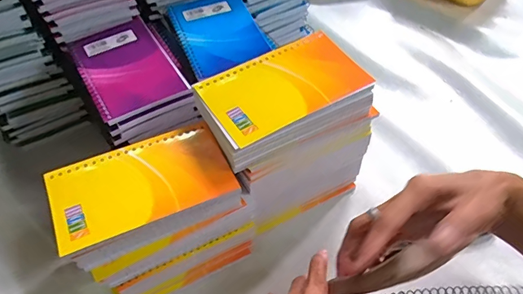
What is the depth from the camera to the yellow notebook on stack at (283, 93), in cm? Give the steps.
Edge pixels: (213, 134), (359, 64)
Real size across the line of sight ≈ 13.4 cm
Size in the image = √((359 − 213)² + (134 − 64)²) = 162 px
Focal length ≈ 410 px
Distance from the camera = focal length × real size ÷ size in the image = 410 × 13.4 ÷ 162 = 33.9 cm
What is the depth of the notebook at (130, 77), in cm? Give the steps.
Edge pixels: (86, 87), (168, 55)
Real size across the line of sight ≈ 8.7 cm
Size in the image = √((168 − 86)² + (87 − 55)²) = 88 px
Distance from the camera = focal length × real size ÷ size in the image = 410 × 8.7 ÷ 88 = 40.5 cm
